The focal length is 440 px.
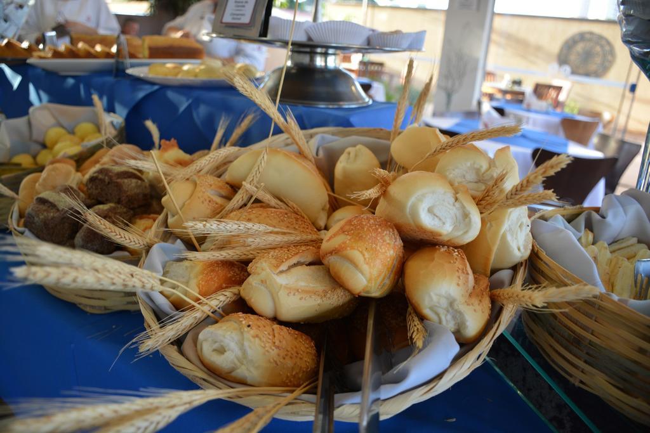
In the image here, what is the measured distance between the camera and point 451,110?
3.80m

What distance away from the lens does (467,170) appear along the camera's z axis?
59 centimetres

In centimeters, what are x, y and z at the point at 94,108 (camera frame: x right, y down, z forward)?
(-76, -36, 146)

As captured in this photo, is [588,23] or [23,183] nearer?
[23,183]

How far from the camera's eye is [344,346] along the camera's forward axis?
1.84 feet

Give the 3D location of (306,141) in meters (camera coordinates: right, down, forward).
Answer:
(-0.04, -0.14, 0.85)

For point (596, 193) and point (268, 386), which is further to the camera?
point (596, 193)

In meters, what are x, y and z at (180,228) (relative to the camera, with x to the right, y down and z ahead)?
(-0.23, 0.02, 0.69)

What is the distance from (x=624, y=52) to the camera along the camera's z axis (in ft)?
23.0

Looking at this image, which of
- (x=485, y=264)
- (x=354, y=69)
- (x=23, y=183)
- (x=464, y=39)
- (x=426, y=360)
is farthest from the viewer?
(x=354, y=69)

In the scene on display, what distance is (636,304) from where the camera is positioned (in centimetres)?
49

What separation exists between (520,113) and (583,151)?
1265 millimetres

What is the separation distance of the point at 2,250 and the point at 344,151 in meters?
0.57

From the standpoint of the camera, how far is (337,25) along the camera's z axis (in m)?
1.08

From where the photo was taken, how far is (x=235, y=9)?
120 centimetres

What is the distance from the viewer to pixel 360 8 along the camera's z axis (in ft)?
29.8

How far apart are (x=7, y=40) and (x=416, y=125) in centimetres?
221

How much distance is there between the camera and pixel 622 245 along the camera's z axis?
0.68 meters

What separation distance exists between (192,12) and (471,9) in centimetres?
285

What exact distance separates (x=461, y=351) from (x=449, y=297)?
0.07 metres

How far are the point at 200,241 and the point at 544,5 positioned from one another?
8591 millimetres

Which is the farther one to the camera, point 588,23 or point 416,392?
point 588,23

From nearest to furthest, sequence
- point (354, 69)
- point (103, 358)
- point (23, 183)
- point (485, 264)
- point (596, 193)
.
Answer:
point (485, 264) < point (103, 358) < point (23, 183) < point (596, 193) < point (354, 69)
